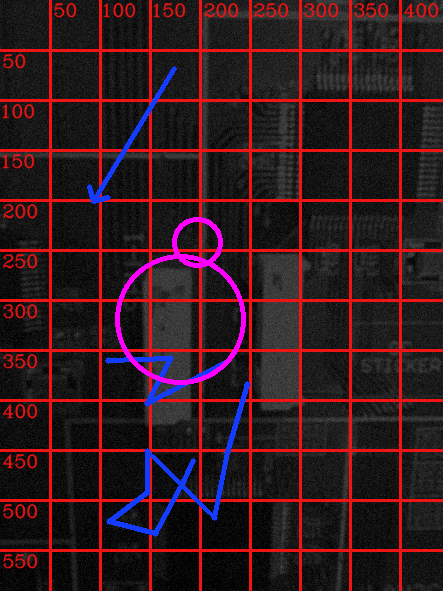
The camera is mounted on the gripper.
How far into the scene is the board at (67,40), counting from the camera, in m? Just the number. 0.050
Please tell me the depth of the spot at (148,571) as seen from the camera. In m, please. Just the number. 0.061
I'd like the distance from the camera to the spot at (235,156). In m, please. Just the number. 0.053
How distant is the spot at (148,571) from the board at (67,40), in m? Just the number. 0.049
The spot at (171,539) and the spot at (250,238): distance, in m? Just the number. 0.030
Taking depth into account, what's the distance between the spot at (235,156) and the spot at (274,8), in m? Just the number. 0.012
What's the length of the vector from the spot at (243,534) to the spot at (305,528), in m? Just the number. 0.006
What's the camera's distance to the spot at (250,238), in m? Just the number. 0.054
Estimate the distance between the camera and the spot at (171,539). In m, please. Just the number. 0.060
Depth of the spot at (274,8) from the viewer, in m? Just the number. 0.051
